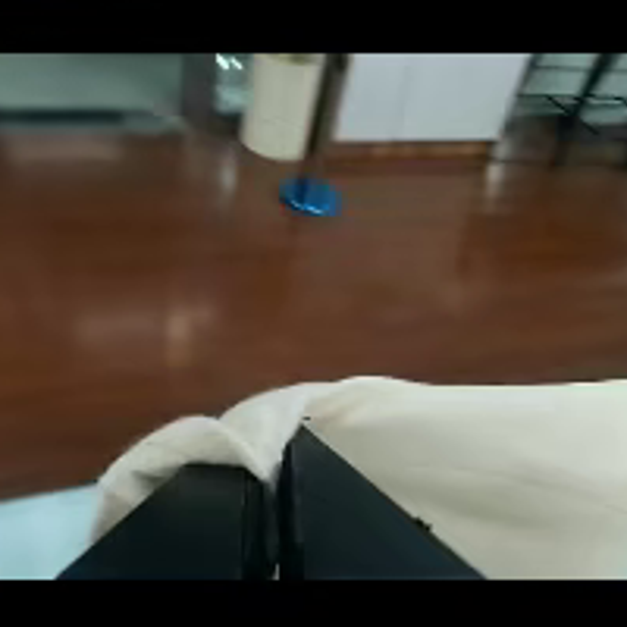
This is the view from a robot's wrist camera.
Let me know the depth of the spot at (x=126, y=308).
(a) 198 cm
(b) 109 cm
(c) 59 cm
b
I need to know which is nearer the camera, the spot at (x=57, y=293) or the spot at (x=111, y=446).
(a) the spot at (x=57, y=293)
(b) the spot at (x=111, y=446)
b
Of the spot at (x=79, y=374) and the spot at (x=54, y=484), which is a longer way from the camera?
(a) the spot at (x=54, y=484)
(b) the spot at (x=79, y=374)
b
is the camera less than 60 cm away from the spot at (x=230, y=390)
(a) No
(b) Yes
a
